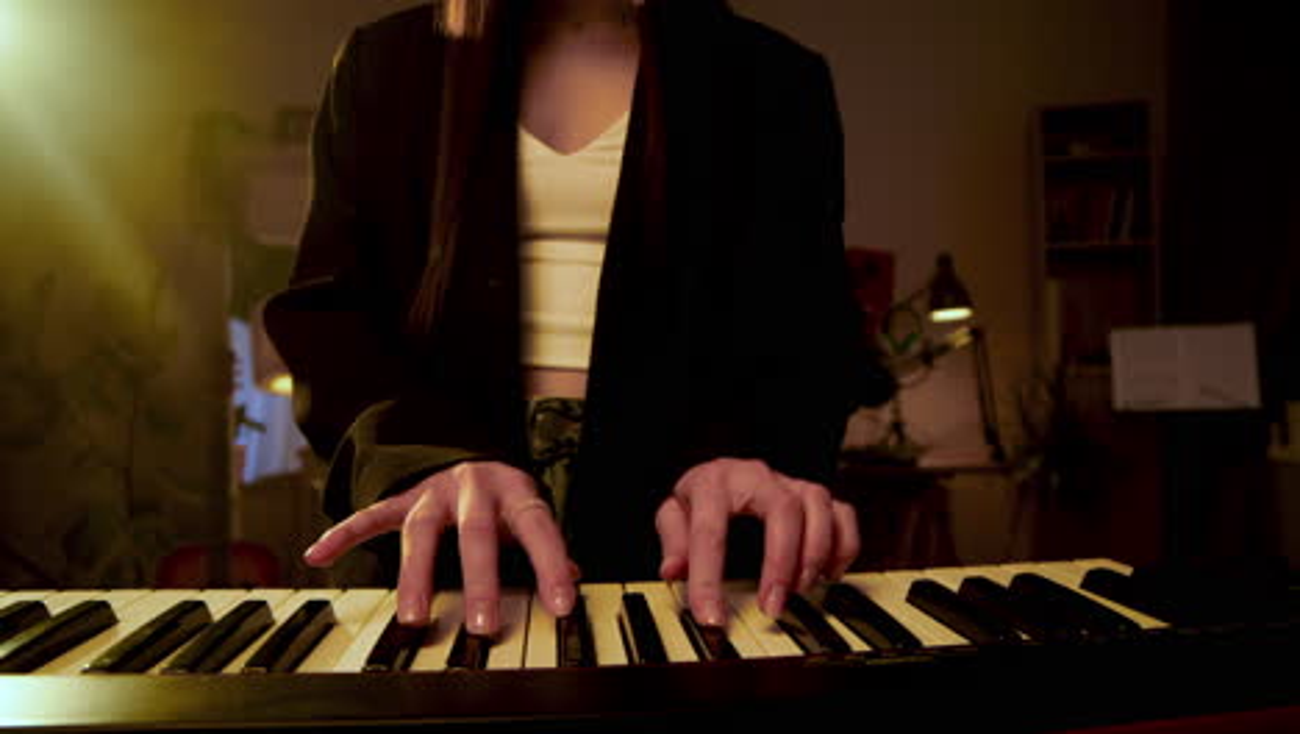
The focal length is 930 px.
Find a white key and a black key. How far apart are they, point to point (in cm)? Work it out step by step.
White key: at (120, 629), depth ~ 40.1 cm
Black key: at (1070, 607), depth ~ 40.2 cm
Difference in the image plane ~ 41.0 cm
Depth difference = 40.2 - 40.1 = 0.1 cm
Total distance = sqrt(difference in the image plane**2 + depth difference**2) = sqrt(41.0**2 + 0.1**2) = 41.0 cm
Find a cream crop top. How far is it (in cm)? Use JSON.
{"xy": [565, 243], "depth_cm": 71.6}
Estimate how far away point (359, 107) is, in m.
0.72
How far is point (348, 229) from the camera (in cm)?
68.2
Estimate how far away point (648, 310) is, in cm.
68.1
